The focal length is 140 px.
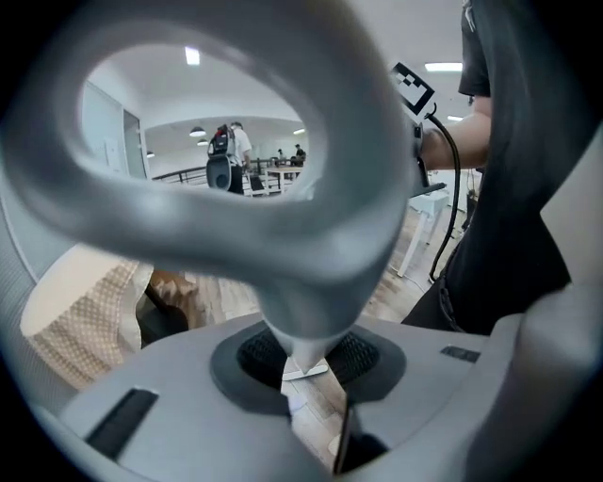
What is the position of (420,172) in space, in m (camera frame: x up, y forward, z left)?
(0.080, 0.135, -0.142)

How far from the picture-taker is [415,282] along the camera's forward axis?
3.663 feet

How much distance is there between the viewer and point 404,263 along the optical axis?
1134mm

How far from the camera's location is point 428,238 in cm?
184.0

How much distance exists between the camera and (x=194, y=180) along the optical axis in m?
3.20

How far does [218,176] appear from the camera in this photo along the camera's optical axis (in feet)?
4.84

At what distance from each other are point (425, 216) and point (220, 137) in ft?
7.12

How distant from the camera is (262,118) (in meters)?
3.15

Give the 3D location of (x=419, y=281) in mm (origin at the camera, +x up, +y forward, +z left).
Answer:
(-420, 1121, -1119)

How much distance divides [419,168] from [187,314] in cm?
140.7

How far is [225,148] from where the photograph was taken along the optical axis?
136.2 cm

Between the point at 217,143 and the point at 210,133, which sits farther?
the point at 210,133

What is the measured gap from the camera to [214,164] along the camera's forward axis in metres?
1.39

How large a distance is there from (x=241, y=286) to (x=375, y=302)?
3.593 feet

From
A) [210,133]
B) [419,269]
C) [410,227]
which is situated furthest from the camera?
[210,133]

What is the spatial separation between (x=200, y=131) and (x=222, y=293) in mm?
4914
